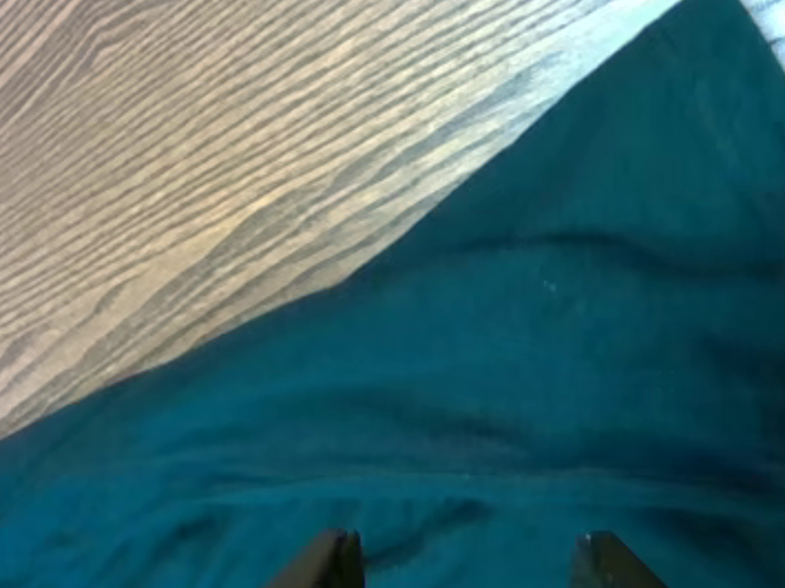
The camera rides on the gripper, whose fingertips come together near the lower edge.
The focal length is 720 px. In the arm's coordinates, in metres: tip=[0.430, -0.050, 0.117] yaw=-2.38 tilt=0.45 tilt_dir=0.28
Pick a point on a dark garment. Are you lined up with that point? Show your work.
Dark garment: pixel (604, 363)
Spot straight below the gripper: (630, 346)
Error right in the image ~ -0.007 m
Error up in the image ~ -0.006 m
Image right, in the arm's axes = (cos(yaw), sin(yaw)) = (cos(-2.38), sin(-2.38)) = (-0.724, -0.690)
Image up, in the arm's axes = (-sin(yaw), cos(yaw)) = (0.690, -0.724)
Move = error right * image right + error up * image up = -0.007 * (-0.724, -0.690) + (-0.006) * (0.690, -0.724) = (0.001, 0.009) m
Goal = tip + move = (0.430, -0.050) + (0.001, 0.009) = (0.431, -0.041) m
Length of the move = sqrt(0.001**2 + 0.009**2) = 0.009 m
Lined up (within 0.02 m)? 0.009 < 0.02, so yes
